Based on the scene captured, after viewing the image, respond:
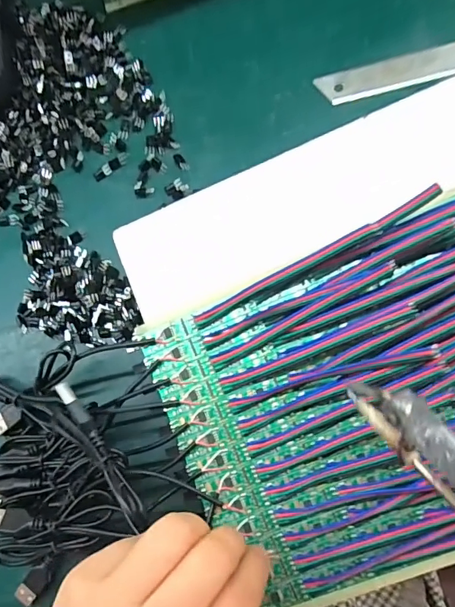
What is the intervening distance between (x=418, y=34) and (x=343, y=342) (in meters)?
0.20

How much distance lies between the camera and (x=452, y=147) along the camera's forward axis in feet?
0.87

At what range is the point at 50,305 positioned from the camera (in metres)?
0.29

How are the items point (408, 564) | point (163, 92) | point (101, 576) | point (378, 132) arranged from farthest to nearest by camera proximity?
point (163, 92) → point (378, 132) → point (408, 564) → point (101, 576)

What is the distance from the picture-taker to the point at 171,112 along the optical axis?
31.9 cm

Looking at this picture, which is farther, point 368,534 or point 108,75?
point 108,75

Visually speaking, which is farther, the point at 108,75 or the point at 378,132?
the point at 108,75

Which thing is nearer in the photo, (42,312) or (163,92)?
(42,312)

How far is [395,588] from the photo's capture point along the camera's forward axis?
342mm

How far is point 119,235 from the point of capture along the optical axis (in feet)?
0.86

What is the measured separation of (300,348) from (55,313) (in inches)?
5.98

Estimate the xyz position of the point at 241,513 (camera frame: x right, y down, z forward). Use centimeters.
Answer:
(0.7, 10.7, 22.7)

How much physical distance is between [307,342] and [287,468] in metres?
0.07

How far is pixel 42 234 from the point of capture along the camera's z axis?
302 millimetres

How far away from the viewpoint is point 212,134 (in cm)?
31.8

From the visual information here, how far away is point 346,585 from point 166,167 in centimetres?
25.9

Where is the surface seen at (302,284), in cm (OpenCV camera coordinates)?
(3.7, -0.8, 25.3)

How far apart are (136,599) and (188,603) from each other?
0.02m

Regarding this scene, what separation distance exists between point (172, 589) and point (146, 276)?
0.16 metres

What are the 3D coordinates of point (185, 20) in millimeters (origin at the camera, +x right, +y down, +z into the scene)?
(-30, -178, 335)

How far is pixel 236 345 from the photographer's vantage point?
248mm

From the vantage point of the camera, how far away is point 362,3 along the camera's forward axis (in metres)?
0.33

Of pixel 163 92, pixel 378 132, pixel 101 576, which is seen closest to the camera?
pixel 101 576
